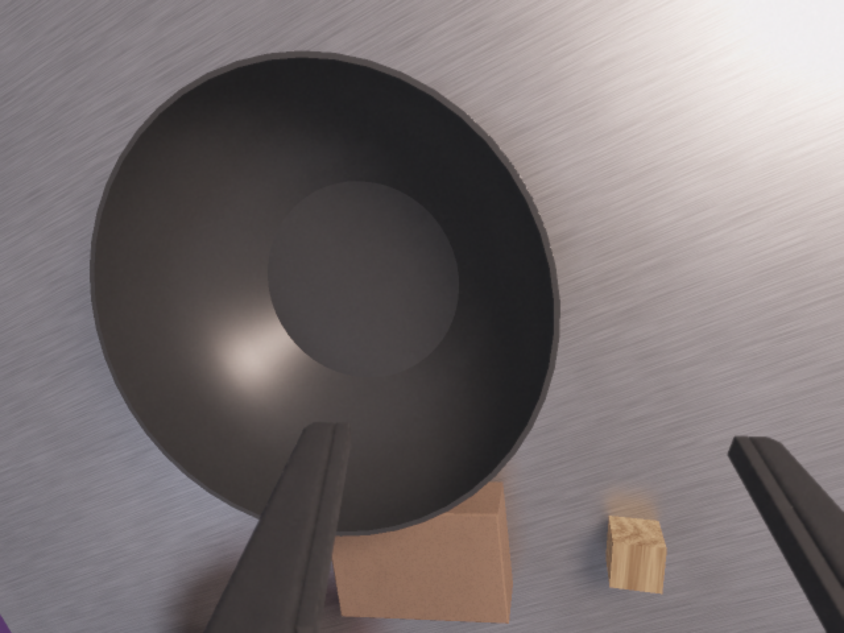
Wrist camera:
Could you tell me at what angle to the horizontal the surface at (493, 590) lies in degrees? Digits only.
0
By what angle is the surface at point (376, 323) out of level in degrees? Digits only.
0
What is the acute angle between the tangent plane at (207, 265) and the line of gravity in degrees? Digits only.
49
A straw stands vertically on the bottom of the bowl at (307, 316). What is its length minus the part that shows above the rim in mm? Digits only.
65
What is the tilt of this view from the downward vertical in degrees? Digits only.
18
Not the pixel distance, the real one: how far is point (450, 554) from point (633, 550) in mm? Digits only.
80
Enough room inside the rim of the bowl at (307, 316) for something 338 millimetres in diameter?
no
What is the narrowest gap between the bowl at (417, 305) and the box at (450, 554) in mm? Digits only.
20
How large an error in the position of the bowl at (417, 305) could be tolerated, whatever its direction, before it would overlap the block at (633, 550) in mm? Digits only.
76
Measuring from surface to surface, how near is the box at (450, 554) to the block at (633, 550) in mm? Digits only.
45
